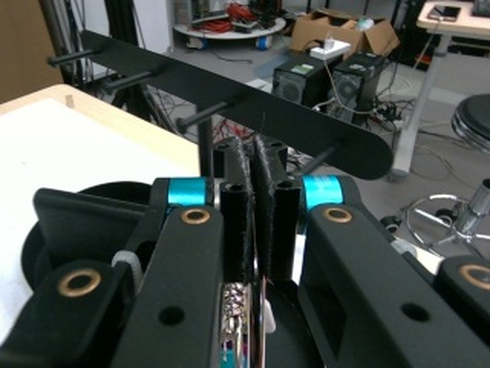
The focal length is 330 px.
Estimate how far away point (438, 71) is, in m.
1.375
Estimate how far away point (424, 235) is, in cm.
116.7
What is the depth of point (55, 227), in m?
0.273
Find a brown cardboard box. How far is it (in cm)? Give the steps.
Pixel: (325, 22)
Edge pixels: (295, 28), (398, 39)
Apparent size = sqrt((398 - 295)^2 + (39 - 28)^2) = 104 px
True size ≈ 71.2 cm
Distance = focal length * true size / apparent size = 330 * 71.2 / 104 = 225.9 cm
